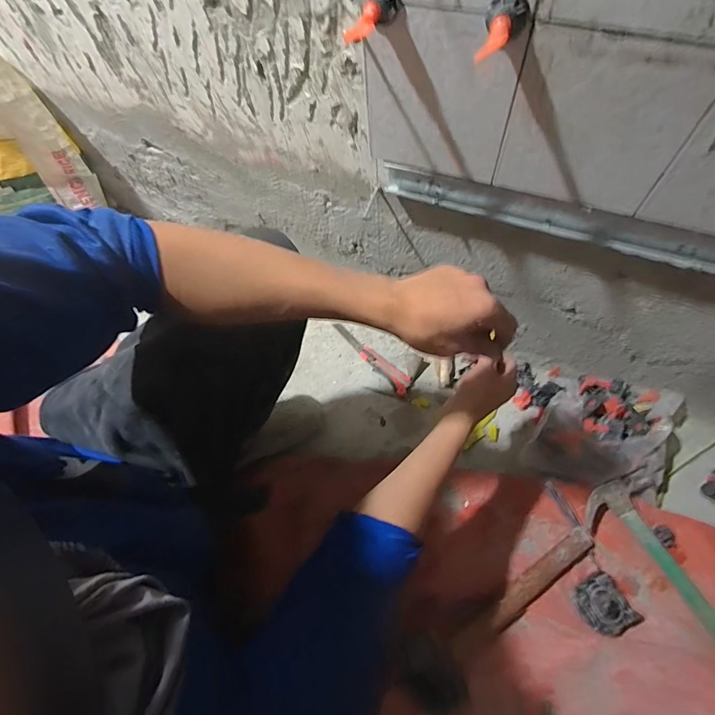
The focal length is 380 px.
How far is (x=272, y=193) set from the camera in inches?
24.00

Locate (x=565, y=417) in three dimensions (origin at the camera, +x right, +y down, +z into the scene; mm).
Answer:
(349, 100, 616)

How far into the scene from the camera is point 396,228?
56.1 centimetres

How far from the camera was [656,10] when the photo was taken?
25.4 cm

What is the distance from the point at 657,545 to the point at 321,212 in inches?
28.24

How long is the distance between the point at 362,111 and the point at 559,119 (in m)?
0.214

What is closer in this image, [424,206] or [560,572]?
[424,206]

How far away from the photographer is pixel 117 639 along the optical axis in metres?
0.164

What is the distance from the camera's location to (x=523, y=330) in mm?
637

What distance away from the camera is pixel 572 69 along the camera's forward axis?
0.302 metres

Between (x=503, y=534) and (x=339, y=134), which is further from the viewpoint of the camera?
(x=503, y=534)

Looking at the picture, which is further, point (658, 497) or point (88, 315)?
point (658, 497)

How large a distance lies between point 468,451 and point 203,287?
538 millimetres

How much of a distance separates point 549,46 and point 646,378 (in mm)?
522

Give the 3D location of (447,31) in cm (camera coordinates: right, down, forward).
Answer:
(7.7, -27.6, 31.9)

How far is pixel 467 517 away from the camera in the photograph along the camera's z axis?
0.602 meters

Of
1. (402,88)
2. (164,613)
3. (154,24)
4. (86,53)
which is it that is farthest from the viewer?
(86,53)

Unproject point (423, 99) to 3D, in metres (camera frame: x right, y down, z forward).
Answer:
(0.067, -0.256, 0.374)

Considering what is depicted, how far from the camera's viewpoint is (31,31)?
1.777 ft

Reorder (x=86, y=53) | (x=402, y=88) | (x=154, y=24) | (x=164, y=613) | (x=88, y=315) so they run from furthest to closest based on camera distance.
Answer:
(x=86, y=53)
(x=154, y=24)
(x=402, y=88)
(x=88, y=315)
(x=164, y=613)

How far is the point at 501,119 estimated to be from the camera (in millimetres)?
356

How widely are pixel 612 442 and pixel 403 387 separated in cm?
35.4

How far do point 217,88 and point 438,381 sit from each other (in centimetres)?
55.8
